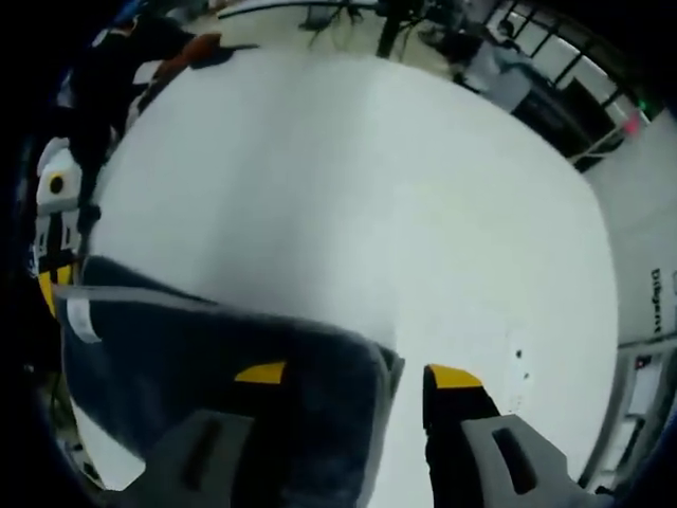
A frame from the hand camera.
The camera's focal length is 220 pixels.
Looking through the camera, pixel (502, 131) is about 0.29 m away.
Of pixel (359, 210) and pixel (516, 137), the lower depth value goes to pixel (359, 210).
Between pixel (355, 239) and pixel (287, 89), the one more in the foreground is pixel (355, 239).
Pixel (452, 258) has a depth from the camera of 0.19 m.
Pixel (172, 166) lies at roughly 0.17 m from the camera.
Straight-line distance, pixel (452, 258) to pixel (287, 89): 0.29 m.
